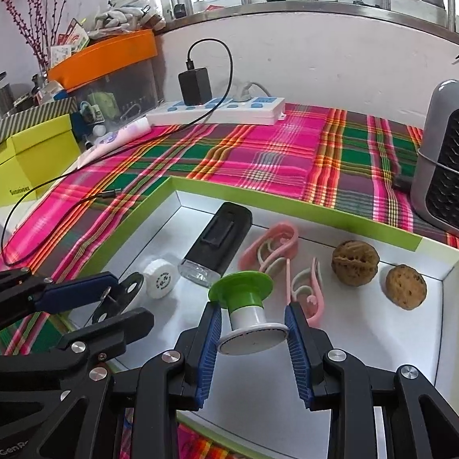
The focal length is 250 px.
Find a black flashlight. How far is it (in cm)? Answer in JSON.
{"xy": [218, 245], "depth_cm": 16.0}
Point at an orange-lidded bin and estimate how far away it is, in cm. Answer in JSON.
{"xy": [108, 66], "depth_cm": 32.5}
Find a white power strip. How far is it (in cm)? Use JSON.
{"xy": [220, 110], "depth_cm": 33.9}
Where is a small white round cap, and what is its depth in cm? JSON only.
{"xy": [160, 279], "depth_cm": 15.1}
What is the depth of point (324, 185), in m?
0.222
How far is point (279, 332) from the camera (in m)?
0.100
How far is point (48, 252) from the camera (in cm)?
20.9
